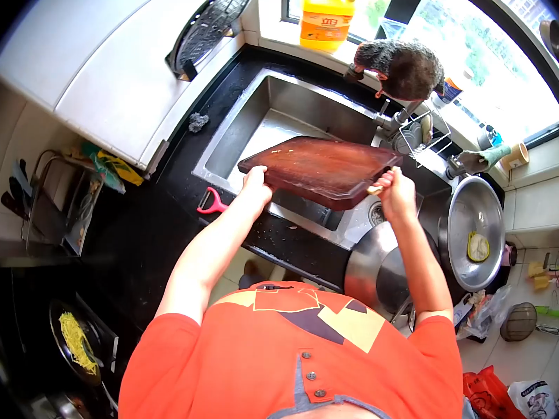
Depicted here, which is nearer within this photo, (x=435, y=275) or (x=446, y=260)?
(x=435, y=275)

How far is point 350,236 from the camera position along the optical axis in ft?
2.288

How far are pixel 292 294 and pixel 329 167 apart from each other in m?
0.290

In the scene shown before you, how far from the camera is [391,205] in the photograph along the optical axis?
0.352 metres

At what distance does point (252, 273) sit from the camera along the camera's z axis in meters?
1.253

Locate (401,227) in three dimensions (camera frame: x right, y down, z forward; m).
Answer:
(0.213, 0.031, 0.331)

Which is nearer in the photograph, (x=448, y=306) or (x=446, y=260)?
(x=448, y=306)

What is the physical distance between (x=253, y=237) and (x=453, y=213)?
610 millimetres

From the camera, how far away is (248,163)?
23.75 inches

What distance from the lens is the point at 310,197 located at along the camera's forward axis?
1.303 ft

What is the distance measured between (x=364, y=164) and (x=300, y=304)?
0.338 m

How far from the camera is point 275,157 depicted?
0.598 meters

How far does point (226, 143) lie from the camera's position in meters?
0.609

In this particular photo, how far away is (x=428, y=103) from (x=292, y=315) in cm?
69.5

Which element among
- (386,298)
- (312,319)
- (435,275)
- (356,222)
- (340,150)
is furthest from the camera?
(356,222)

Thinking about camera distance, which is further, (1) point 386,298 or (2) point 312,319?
(1) point 386,298

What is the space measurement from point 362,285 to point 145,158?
0.655 meters

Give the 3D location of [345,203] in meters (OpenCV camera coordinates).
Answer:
(0.116, -0.011, 0.365)

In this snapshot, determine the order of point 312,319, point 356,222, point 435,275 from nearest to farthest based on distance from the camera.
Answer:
point 312,319 < point 435,275 < point 356,222

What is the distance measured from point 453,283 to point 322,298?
0.502m

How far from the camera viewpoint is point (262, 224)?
0.542m

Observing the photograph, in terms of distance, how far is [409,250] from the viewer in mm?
326

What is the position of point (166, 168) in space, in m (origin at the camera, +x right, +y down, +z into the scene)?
(-0.339, -0.123, 0.574)
